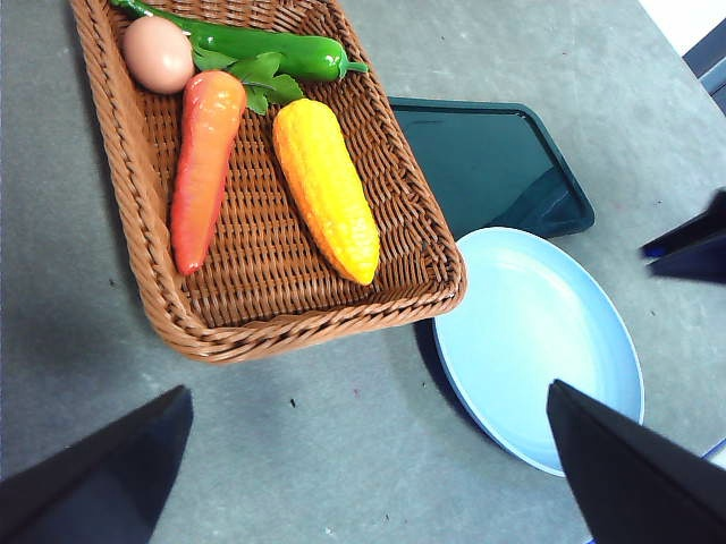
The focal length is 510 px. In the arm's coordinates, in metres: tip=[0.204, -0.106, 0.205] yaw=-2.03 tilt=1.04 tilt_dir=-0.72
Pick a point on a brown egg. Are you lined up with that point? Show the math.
Brown egg: at (159, 53)
Where the gripper would land if it went straight down: (225, 530)
Error right in the picture: about -0.095 m
Error up in the picture: about 0.256 m
Picture right, in the arm's axes = (cos(yaw), sin(yaw)) = (cos(-2.03), sin(-2.03)) = (-0.443, -0.896)
Picture up, in the arm's axes = (-sin(yaw), cos(yaw)) = (0.896, -0.443)
Move = error right * picture right + error up * picture up = -0.095 * (-0.443, -0.896) + 0.256 * (0.896, -0.443) = (0.271, -0.028) m
New position = tip + move = (0.204, -0.106) + (0.271, -0.028) = (0.475, -0.134) m
Length of the move = sqrt(0.271^2 + (-0.028)^2) = 0.272 m
Lined up (within 0.02 m)? 0.272 >= 0.02, so no
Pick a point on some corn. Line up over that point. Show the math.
Corn: at (327, 187)
Where the gripper would land if it went straight down: (225, 530)
Error right in the picture: about 0.021 m
Error up in the picture: about 0.191 m
Picture right, in the arm's axes = (cos(yaw), sin(yaw)) = (cos(-2.03), sin(-2.03)) = (-0.443, -0.896)
Picture up, in the arm's axes = (-sin(yaw), cos(yaw)) = (0.896, -0.443)
Move = error right * picture right + error up * picture up = 0.021 * (-0.443, -0.896) + 0.191 * (0.896, -0.443) = (0.162, -0.103) m
New position = tip + move = (0.204, -0.106) + (0.162, -0.103) = (0.366, -0.209) m
Length of the move = sqrt(0.162^2 + (-0.103)^2) = 0.192 m
Lined up already (within 0.02 m)? 0.192 >= 0.02, so no
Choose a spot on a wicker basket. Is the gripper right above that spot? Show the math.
Wicker basket: at (171, 324)
Where the gripper would land if it went straight down: (225, 530)
Error right in the picture: about -0.049 m
Error up in the picture: about 0.070 m
Picture right, in the arm's axes = (cos(yaw), sin(yaw)) = (cos(-2.03), sin(-2.03)) = (-0.443, -0.896)
Picture up, in the arm's axes = (-sin(yaw), cos(yaw)) = (0.896, -0.443)
Move = error right * picture right + error up * picture up = -0.049 * (-0.443, -0.896) + 0.070 * (0.896, -0.443) = (0.084, 0.013) m
New position = tip + move = (0.204, -0.106) + (0.084, 0.013) = (0.288, -0.093) m
Length of the move = sqrt(0.084^2 + 0.013^2) = 0.085 m
Lined up (within 0.02 m)? 0.085 >= 0.02, so no
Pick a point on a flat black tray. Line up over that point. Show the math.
Flat black tray: at (482, 159)
Where the gripper would land if it went straight down: (225, 530)
Error right in the picture: about 0.194 m
Error up in the picture: about 0.341 m
Picture right, in the arm's axes = (cos(yaw), sin(yaw)) = (cos(-2.03), sin(-2.03)) = (-0.443, -0.896)
Picture up, in the arm's axes = (-sin(yaw), cos(yaw)) = (0.896, -0.443)
Move = error right * picture right + error up * picture up = 0.194 * (-0.443, -0.896) + 0.341 * (0.896, -0.443) = (0.220, -0.325) m
New position = tip + move = (0.204, -0.106) + (0.220, -0.325) = (0.424, -0.431) m
Length of the move = sqrt(0.220^2 + (-0.325)^2) = 0.392 m
Lined up already (within 0.02 m)? 0.392 >= 0.02, so no
